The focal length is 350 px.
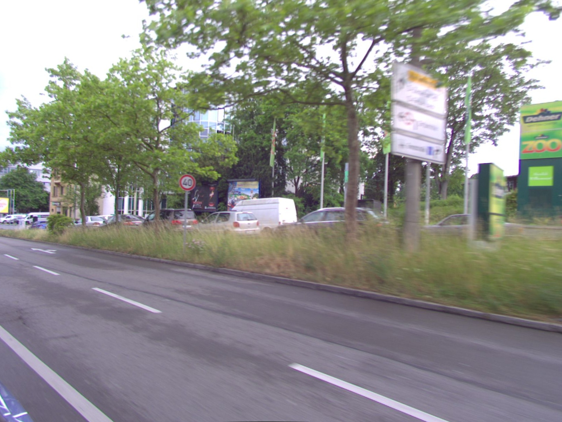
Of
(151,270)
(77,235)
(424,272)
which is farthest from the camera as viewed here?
(77,235)

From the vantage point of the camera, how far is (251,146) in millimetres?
31186

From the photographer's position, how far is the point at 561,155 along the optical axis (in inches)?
727

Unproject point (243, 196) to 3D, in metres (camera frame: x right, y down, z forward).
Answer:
(-3.20, -1.22, 29.55)

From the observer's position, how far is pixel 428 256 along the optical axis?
24.8 feet

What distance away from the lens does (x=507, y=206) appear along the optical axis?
87.0 ft

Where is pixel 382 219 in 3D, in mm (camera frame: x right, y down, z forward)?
(2571, 200, 8970)

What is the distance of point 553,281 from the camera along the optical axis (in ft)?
19.0

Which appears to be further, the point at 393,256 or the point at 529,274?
the point at 393,256

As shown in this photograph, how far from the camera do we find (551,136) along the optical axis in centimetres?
1873

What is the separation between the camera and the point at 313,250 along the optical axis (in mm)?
9437

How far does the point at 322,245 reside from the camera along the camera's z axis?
920 centimetres

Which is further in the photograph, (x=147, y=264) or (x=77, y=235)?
(x=77, y=235)

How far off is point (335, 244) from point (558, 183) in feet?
52.3

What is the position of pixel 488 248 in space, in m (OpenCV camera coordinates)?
(4.05, 0.72, 7.00)

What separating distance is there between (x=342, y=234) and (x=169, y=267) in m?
6.36

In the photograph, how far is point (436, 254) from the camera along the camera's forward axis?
752 cm

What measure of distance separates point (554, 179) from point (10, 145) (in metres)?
28.7

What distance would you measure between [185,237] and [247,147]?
57.5 ft

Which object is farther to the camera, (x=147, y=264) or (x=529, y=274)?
(x=147, y=264)

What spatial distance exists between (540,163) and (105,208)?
50521mm

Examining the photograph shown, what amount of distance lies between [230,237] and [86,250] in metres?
10.7

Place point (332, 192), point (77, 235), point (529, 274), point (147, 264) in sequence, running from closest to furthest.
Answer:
point (529, 274) → point (147, 264) → point (77, 235) → point (332, 192)
